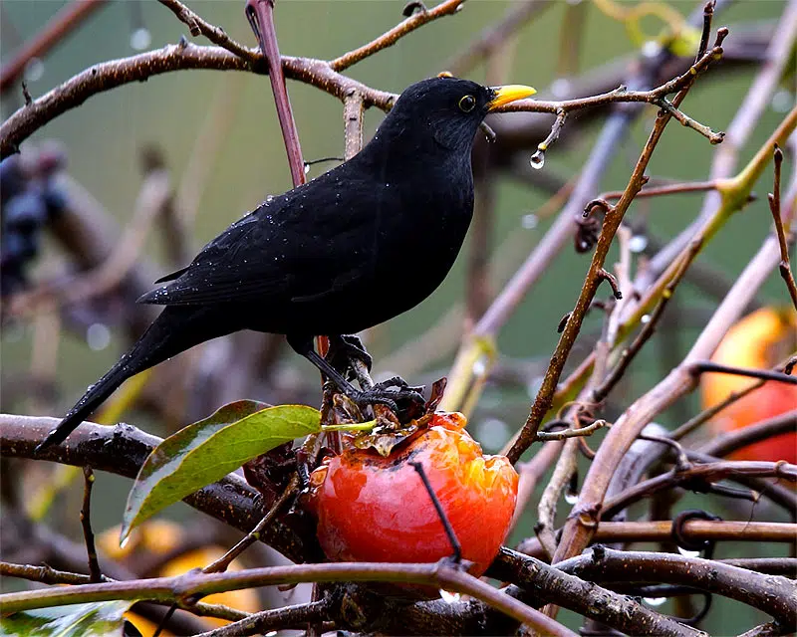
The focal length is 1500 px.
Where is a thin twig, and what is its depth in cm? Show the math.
Location: (597, 265)
Edges: (510, 459), (719, 32)
Size in pixels = √((719 - 510)² + (459 - 32)²) = 475 px
Physical size ≈ 15.8 cm
Depth = focal length × physical size / size in pixels = 1500 × 15.8 / 475 = 49.9 cm
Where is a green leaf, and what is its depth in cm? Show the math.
Location: (212, 452)
Edges: (125, 510), (312, 408)
Size in pixels = √((312 - 125)² + (510 - 408)²) = 213 px
Physical size ≈ 6.6 cm
Depth = focal length × physical size / size in pixels = 1500 × 6.6 / 213 = 46.5 cm
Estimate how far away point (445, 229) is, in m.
0.663
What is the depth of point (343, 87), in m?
0.643
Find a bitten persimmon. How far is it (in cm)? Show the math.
Location: (405, 507)
Edges: (314, 509), (515, 487)
Size in pixels = √((515 - 314)² + (509 - 487)²) = 202 px
Physical size ≈ 6.6 cm
Depth = focal length × physical size / size in pixels = 1500 × 6.6 / 202 = 49.0 cm
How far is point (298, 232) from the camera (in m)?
0.678
